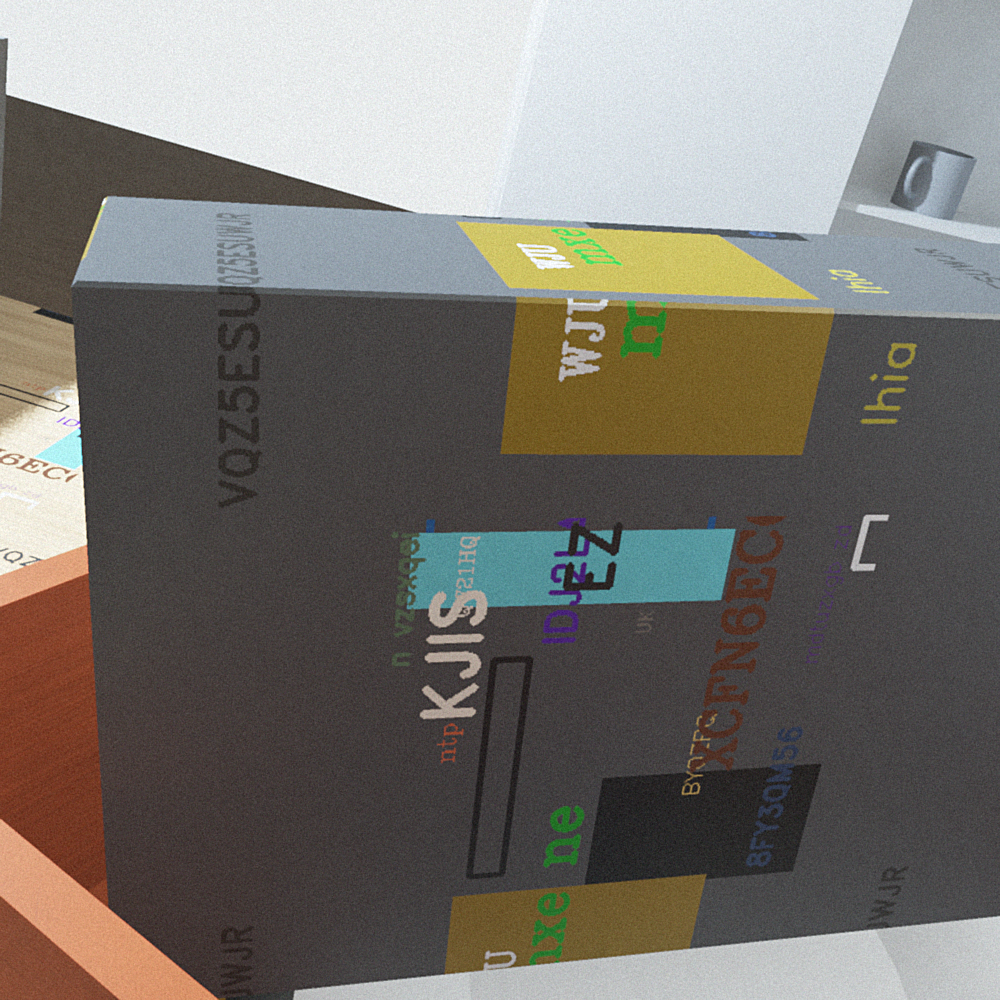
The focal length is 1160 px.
1. Which is nearer to the camera, would you say: point (337, 628) or point (395, 974)? Reply in plain English.
It looks like point (337, 628) is nearer.
2. Can you tell me whether point (38, 985) or point (803, 865) is closer to the camera? Reply in plain English.
Point (38, 985) is the nearer one.
3. From the camera's viewpoint, is point (590, 913) closer in than point (152, 703)? Answer yes or no.
no
4. From this vantage point, how far off is point (441, 448)? Reply in plain English.
I'd estimate 20.0 cm.
